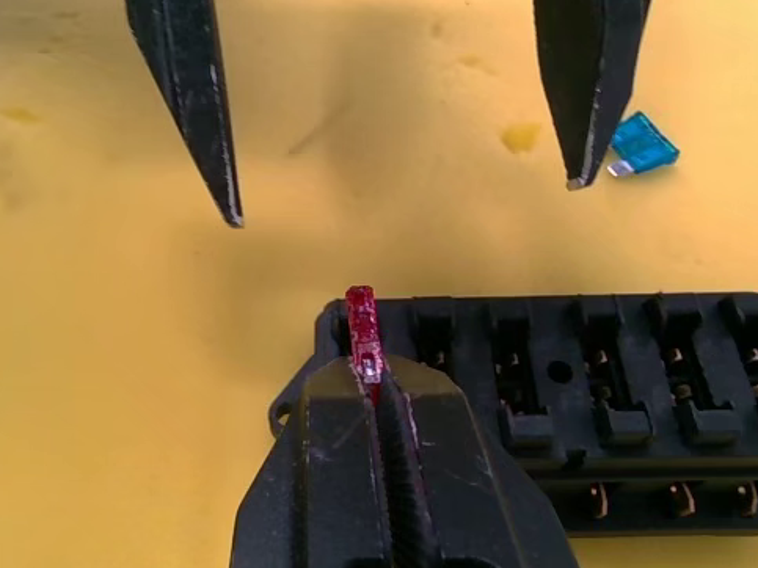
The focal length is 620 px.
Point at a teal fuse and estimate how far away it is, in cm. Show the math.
Location: (641, 143)
Opposite edges: (612, 175), (659, 131)
Size in the image = sqrt((659 - 612)^2 + (175 - 131)^2) = 64 px
True size ≈ 1.8 cm
Depth = focal length * true size / size in the image = 620 * 1.8 / 64 = 17.4 cm
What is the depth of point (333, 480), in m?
0.065
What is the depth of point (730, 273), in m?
0.161
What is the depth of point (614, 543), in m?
0.127
